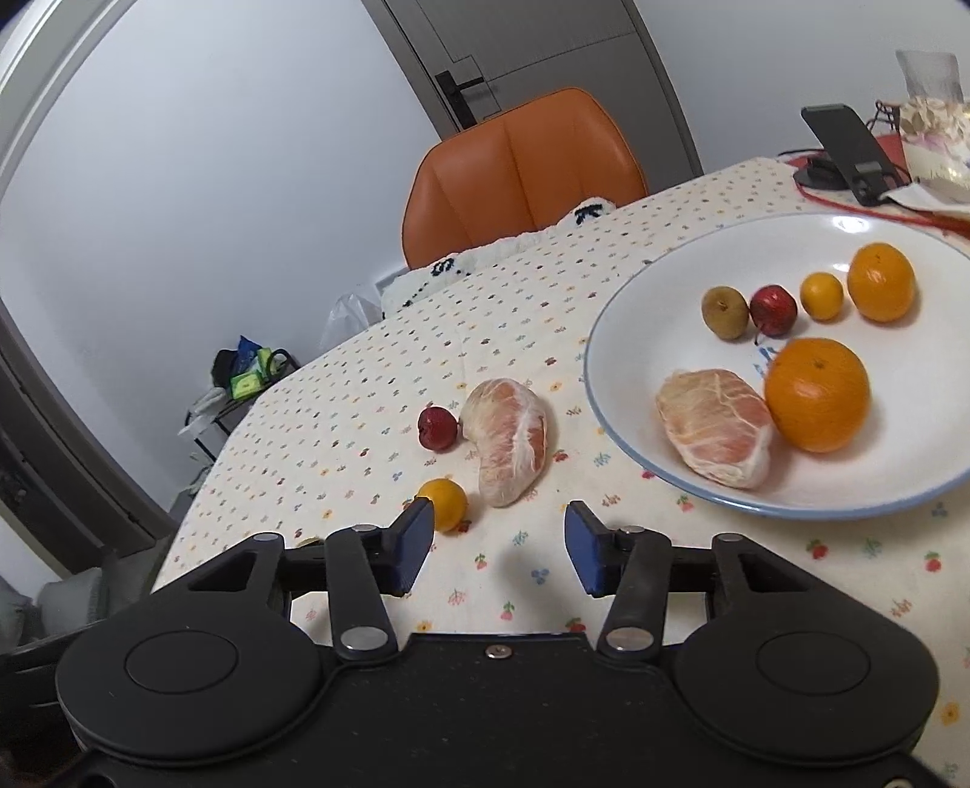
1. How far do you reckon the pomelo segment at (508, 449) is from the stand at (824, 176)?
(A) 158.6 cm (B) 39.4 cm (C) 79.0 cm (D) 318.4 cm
B
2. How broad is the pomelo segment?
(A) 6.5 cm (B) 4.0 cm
B
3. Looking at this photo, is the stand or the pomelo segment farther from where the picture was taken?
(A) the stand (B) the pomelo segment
A
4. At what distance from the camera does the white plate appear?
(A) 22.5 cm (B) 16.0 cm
A
